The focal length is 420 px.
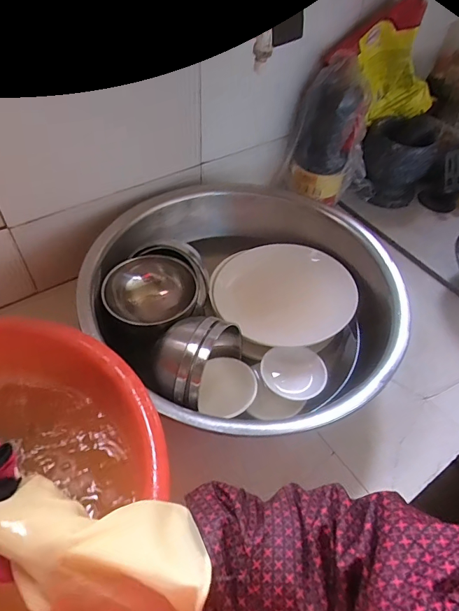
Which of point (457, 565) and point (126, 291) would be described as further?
point (126, 291)

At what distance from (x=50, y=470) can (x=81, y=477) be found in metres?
0.038

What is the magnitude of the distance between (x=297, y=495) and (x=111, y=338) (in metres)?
0.379

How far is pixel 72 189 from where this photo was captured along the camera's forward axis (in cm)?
73.4

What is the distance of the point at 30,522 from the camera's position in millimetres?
309

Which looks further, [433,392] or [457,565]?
[433,392]

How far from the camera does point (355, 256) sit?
0.660 m

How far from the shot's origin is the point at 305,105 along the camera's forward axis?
720 mm

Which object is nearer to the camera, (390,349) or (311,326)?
(390,349)

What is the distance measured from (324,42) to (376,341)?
50.2 cm

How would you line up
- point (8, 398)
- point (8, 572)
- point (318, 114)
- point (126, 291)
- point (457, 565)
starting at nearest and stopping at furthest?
point (457, 565), point (8, 572), point (8, 398), point (126, 291), point (318, 114)

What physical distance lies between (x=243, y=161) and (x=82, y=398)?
50.5 cm

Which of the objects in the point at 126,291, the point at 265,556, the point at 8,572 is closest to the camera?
the point at 265,556

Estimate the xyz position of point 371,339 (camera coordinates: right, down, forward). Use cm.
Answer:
(20.3, 4.9, 59.7)

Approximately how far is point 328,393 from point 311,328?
0.328 ft

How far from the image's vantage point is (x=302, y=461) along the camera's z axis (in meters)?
0.585

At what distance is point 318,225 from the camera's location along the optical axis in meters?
0.688

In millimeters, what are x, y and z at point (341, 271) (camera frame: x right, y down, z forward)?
(177, -53, 655)

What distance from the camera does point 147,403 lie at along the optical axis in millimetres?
455

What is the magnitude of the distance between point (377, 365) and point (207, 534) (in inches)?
12.71

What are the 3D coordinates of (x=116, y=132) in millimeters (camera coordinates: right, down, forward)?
(-193, -295, 708)

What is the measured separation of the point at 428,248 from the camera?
793mm

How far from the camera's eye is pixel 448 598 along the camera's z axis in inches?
9.00
